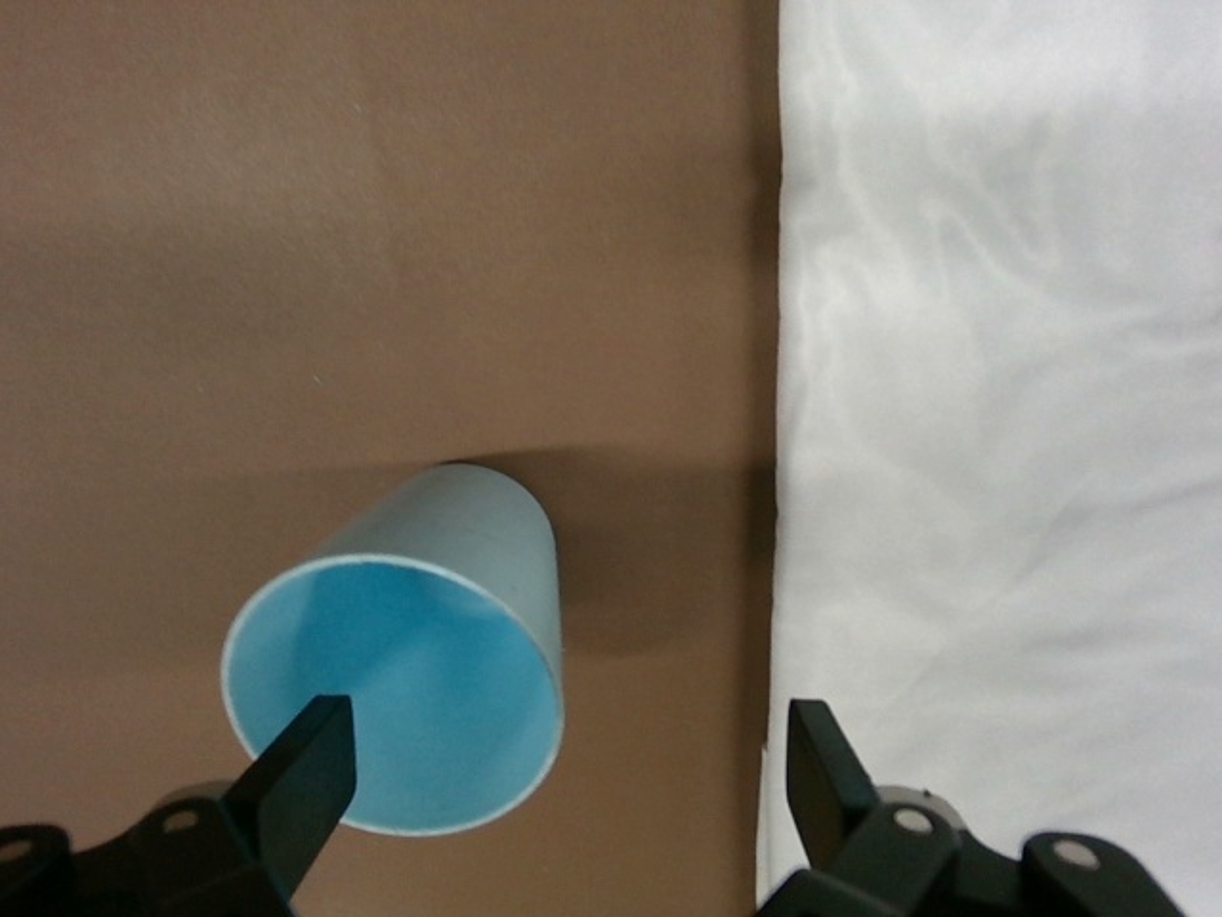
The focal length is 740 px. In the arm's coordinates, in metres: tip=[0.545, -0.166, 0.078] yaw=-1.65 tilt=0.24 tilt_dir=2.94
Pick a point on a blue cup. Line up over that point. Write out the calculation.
Blue cup: pixel (409, 669)
Spot straight below the gripper: (592, 575)
Gap right in the image ≈ -0.053 m
Gap up in the image ≈ -0.014 m
Image right, in the arm's axes = (cos(yaw), sin(yaw)) = (cos(-1.65), sin(-1.65)) = (-0.079, -0.997)
Image up, in the arm's axes = (-sin(yaw), cos(yaw)) = (0.997, -0.079)
Move = gap right * image right + gap up * image up = -0.053 * (-0.079, -0.997) + (-0.014) * (0.997, -0.079) = (-0.010, 0.054) m
Target = tip + move = (0.545, -0.166) + (-0.010, 0.054) = (0.535, -0.112) m
Distance to move = sqrt((-0.010)^2 + 0.054^2) = 0.055 m
Lined up already (within 0.02 m)? 0.055 >= 0.02, so no
